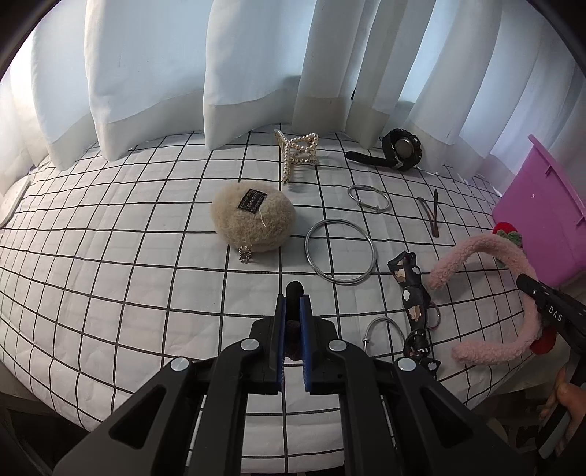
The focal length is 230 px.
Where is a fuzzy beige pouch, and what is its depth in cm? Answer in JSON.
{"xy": [253, 219], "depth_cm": 17.1}
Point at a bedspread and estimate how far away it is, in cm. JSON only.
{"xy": [128, 256], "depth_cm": 17.6}
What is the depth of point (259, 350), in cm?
7.1
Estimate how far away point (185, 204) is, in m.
0.218
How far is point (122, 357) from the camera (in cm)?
12.7
